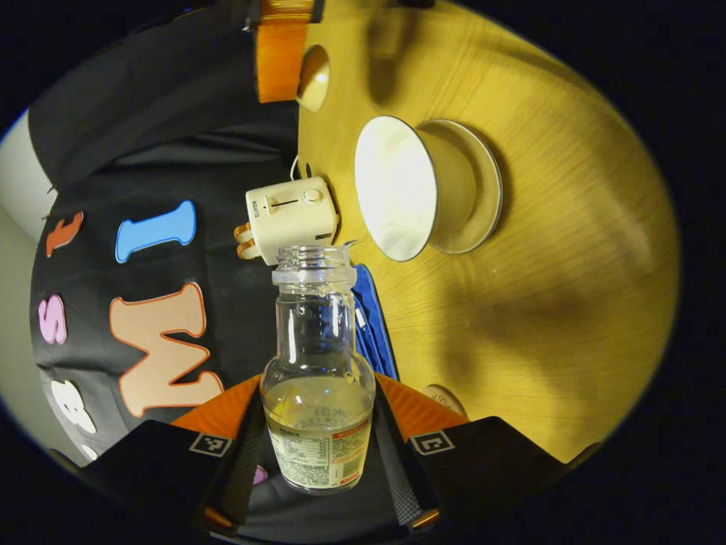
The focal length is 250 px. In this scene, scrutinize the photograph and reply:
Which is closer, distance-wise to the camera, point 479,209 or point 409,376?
point 479,209

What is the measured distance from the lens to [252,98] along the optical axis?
0.472 m

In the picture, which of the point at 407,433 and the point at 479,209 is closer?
the point at 407,433

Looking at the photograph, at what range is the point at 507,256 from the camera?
5.58 inches

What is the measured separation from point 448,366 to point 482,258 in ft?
0.438

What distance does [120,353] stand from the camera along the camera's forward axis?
319 millimetres

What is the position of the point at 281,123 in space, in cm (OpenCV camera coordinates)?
(-25.3, -59.4, 66.0)

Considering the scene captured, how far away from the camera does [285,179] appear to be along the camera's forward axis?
0.635m

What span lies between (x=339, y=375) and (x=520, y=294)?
126 millimetres

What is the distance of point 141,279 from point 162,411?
14.79 inches

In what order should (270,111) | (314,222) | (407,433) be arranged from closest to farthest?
(407,433) < (314,222) < (270,111)

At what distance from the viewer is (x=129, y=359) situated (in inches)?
12.79

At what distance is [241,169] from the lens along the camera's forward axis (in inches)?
23.53

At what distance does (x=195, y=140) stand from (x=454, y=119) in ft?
2.775

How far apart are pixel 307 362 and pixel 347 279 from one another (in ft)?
0.149

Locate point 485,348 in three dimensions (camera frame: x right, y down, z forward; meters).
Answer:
(0.103, 0.068, 0.171)

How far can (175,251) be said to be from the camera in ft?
1.523

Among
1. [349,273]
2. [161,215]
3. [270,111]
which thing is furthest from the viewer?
[270,111]

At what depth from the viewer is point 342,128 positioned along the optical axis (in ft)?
0.996

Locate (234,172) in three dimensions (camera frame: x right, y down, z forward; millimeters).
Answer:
(-364, -341, 586)

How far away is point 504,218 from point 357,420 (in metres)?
0.155

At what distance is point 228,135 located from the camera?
607mm

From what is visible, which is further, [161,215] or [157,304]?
[161,215]
